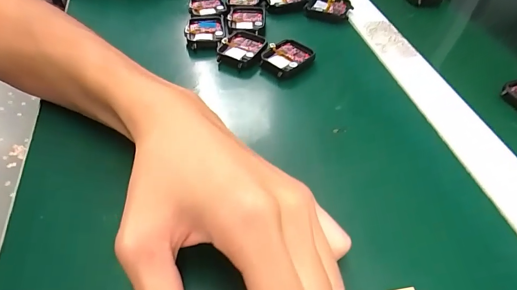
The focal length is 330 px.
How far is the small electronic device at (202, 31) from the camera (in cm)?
32.7
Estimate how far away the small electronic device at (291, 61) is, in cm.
29.8
